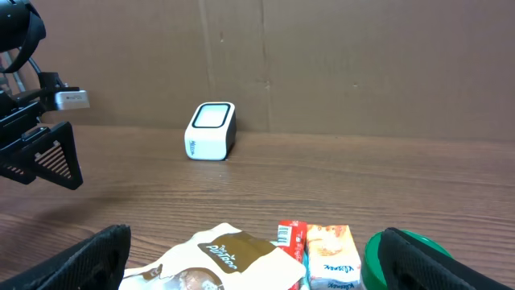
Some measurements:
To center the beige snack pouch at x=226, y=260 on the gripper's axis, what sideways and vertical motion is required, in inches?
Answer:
1.2 inches to the left, then 6.0 inches down
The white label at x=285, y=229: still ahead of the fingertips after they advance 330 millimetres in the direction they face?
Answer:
no
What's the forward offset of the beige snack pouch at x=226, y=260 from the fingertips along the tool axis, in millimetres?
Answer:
roughly 125 millimetres
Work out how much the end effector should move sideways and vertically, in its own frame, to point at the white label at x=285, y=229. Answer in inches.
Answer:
1.3 inches to the right, then 5.8 inches down
